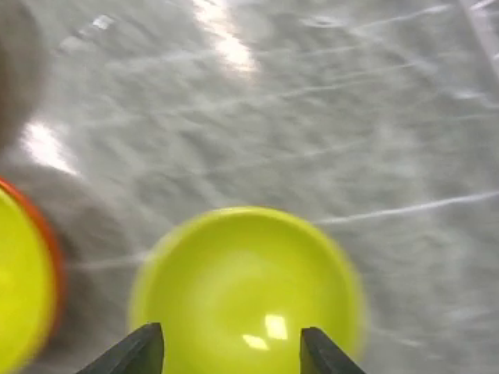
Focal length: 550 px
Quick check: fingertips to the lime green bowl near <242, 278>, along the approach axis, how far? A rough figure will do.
0.11 m
